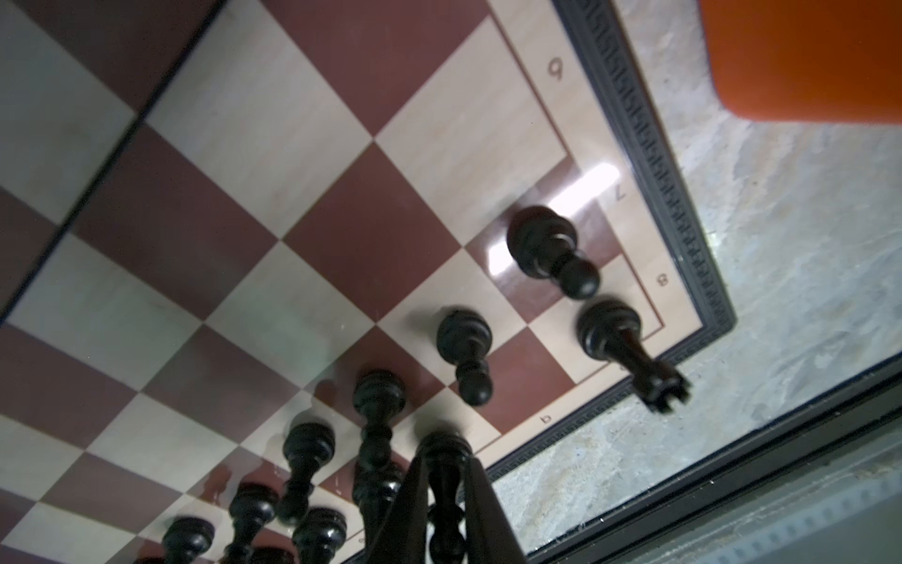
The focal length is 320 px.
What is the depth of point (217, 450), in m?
0.102
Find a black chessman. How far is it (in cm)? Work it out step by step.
Location: (543, 249)
Opposite edges: (540, 278), (573, 225)
Size in the image = sqrt((573 - 540)^2 + (278 - 225)^2) = 62 px
Real size ≈ 1.4 cm
Distance from the camera = focal length * real size / size in the image = 320 * 1.4 / 62 = 7.2 cm
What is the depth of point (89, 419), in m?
0.091
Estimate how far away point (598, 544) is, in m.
0.188
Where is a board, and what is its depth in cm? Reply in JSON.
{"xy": [308, 192], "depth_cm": 7.1}
